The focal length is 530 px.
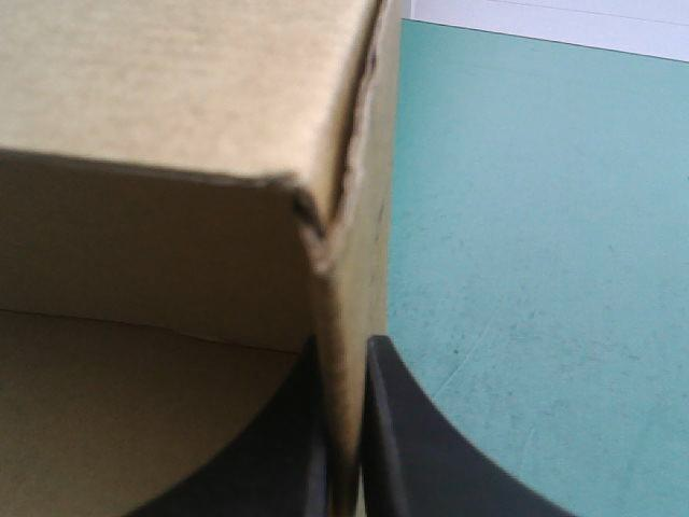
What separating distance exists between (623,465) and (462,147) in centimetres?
21.3

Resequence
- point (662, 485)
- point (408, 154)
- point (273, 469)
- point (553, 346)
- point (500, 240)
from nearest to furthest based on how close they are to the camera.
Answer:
point (273, 469)
point (662, 485)
point (553, 346)
point (500, 240)
point (408, 154)

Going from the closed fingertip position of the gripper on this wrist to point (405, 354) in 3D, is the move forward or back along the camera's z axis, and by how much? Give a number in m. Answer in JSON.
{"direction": "forward", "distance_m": 0.149}

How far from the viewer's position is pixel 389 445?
0.252 ft

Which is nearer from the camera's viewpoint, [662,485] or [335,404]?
[335,404]

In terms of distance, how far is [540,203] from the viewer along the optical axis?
1.096ft

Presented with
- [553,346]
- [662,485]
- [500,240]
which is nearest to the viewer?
[662,485]

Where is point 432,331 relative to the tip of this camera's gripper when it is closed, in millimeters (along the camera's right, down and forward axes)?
(45, 19, 157)

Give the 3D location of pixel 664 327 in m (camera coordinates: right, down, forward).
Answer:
(0.166, 0.049, 0.278)

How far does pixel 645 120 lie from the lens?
0.382m

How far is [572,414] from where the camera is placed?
0.250 metres

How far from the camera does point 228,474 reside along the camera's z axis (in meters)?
0.068

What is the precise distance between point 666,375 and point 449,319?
0.106m

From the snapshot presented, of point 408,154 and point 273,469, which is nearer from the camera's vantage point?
point 273,469

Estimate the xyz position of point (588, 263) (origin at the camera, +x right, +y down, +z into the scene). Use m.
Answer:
(0.139, 0.017, 0.304)

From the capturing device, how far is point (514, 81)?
1.362 feet

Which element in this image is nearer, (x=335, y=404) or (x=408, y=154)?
(x=335, y=404)

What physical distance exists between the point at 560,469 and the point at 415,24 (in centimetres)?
37.3

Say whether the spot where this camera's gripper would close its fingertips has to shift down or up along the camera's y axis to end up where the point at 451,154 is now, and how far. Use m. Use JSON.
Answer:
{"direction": "up", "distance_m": 0.086}

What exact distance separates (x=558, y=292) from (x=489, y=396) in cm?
7.5

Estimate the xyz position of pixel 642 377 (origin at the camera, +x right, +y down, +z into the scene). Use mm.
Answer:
(145, 70, 261)

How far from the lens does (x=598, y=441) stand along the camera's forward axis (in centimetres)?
24.2

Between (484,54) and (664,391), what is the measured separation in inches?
11.41

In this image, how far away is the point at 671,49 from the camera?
1.435ft

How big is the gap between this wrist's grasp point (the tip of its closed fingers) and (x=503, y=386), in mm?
163

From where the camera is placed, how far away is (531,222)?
32.5 cm

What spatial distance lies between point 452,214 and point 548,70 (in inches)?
6.93
